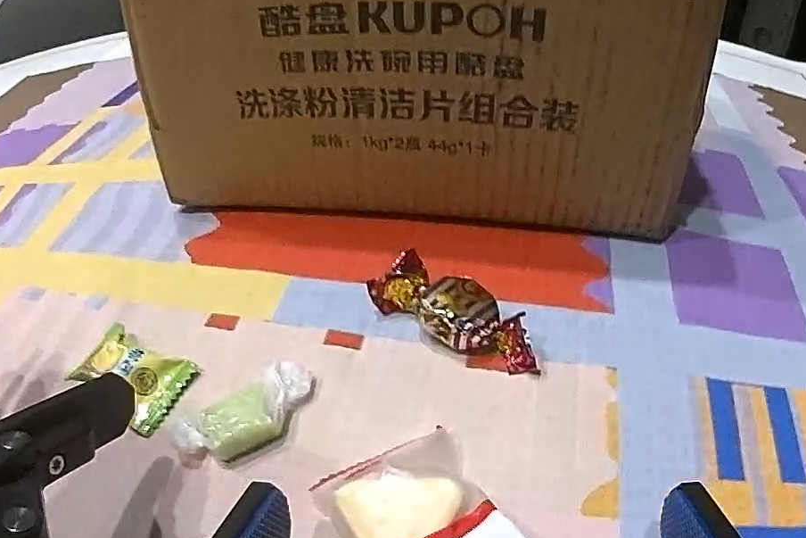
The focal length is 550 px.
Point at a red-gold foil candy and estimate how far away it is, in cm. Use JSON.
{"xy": [459, 313], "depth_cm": 17.8}
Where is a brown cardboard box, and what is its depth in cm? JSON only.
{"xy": [410, 31], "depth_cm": 17.0}
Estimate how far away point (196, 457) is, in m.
0.154
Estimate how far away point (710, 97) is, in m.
0.369
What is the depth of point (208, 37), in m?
0.172
